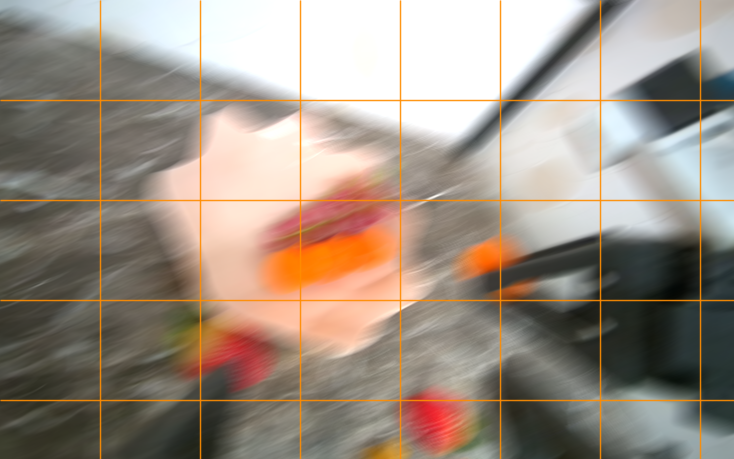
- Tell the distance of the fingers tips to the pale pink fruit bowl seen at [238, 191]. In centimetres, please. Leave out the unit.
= 23.3
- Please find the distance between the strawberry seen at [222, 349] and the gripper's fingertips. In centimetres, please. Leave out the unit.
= 13.7
